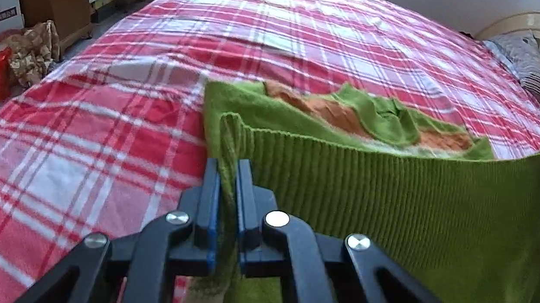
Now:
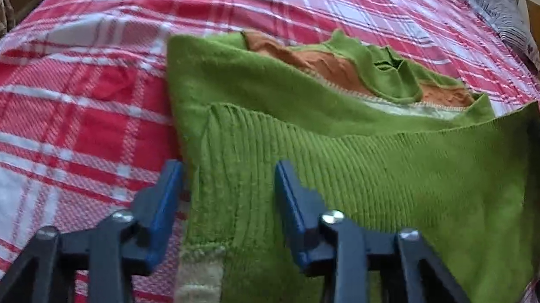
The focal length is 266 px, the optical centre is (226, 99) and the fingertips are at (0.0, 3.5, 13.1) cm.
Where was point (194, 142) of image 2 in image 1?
[220, 156]
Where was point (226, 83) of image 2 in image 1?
[246, 118]
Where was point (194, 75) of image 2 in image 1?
[222, 110]
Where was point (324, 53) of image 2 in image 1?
[330, 101]
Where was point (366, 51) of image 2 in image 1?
[370, 101]
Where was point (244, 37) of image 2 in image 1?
[264, 86]
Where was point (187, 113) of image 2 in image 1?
[215, 137]
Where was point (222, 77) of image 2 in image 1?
[243, 113]
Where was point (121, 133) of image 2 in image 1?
[165, 147]
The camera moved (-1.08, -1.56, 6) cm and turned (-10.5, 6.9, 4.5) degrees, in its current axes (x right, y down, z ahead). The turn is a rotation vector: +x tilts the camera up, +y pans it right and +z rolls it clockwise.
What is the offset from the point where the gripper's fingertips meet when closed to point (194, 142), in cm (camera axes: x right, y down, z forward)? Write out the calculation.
Match in image 1: (220, 156)
Lens distortion: small
Corrected for the turn = (220, 156) rotated by (10.5, -6.9, -4.5) degrees = (191, 108)
Shift in y = 108 - 142 = -34 px
Pixels from centre = 108 - 99 = 9 px
Depth = (focal length * move down - pixels from centre * move ahead) / shift = (266 * (-1.56) - 9 * 6) / (-34) = (-414.96 - 54) / (-34) = -468.96 / (-34) = 13.8 cm
Right of the camera = (x - centre x) * depth / focal length = (194 - 226) * 13.8 / 266 = -1.7 cm
Down from the camera = (y - centre y) * depth / focal length = (142 - 99) * 13.8 / 266 = 2.2 cm
From the fingertips = (right, down, depth) - fingertips = (-1.7, 2.2, 13.8) - (0.0, 3.5, 13.1) = (-1.7, -1.3, 0.7) cm
If I closed now, would that point be between the fingertips? maybe
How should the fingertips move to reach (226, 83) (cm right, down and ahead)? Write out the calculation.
Match in image 1: (246, 118)
Lens distortion: small
Corrected for the turn = (246, 118) rotated by (10.5, -6.9, -4.5) degrees = (213, 69)
Shift in y = 69 - 83 = -14 px
Pixels from centre = 69 - 99 = -30 px
Depth = (focal length * move down - pixels from centre * move ahead) / shift = (266 * (-1.56) - (-30) * 6) / (-14) = (-414.96 - (-180)) / (-14) = -234.96 / (-14) = 16.8 cm
Right of the camera = (x - centre x) * depth / focal length = (226 - 226) * 16.8 / 266 = 0.0 cm
Down from the camera = (y - centre y) * depth / focal length = (83 - 99) * 16.8 / 266 = -1.0 cm
From the fingertips = (right, down, depth) - fingertips = (0.0, -1.0, 16.8) - (0.0, 3.5, 13.1) = (0.0, -4.5, 3.7) cm
If I closed now, would that point be between the fingertips? no
